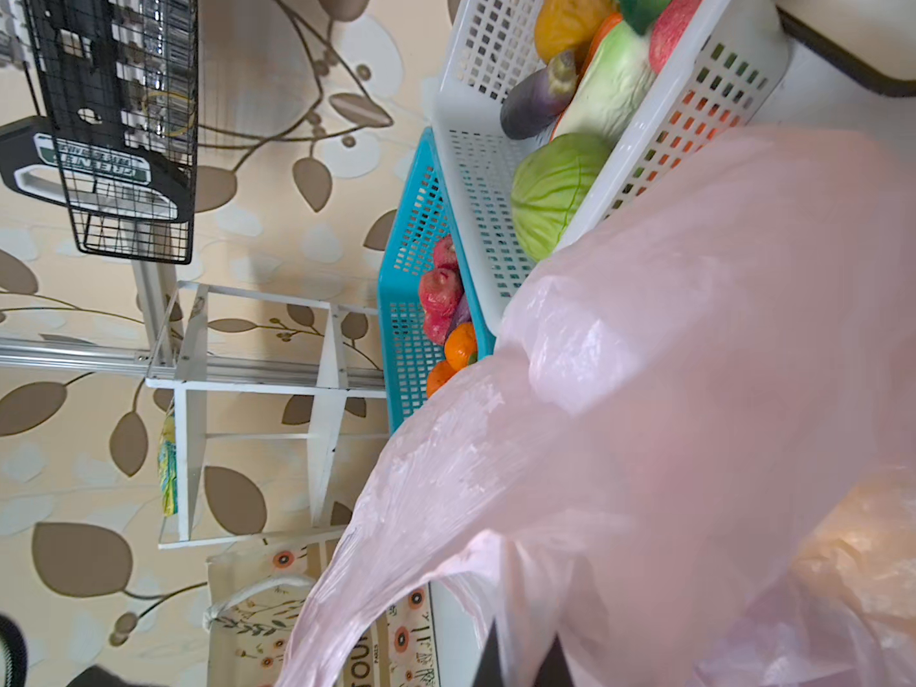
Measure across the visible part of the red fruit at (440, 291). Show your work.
Actual span ≈ 5.9 cm
Opposite edges: (440, 268), (440, 316)
Apparent span = 316 - 268 = 48 px
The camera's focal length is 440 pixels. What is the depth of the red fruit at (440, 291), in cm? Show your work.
Depth = focal length · actual span / apparent span = 440 · 5.9 / 48 = 54.1 cm
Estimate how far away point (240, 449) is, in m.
0.852
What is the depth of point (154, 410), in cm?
81.7
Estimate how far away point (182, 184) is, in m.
0.420
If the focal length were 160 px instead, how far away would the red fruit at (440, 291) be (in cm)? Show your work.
Depth = focal length · actual span / apparent span = 160 · 5.9 / 48 = 19.7 cm
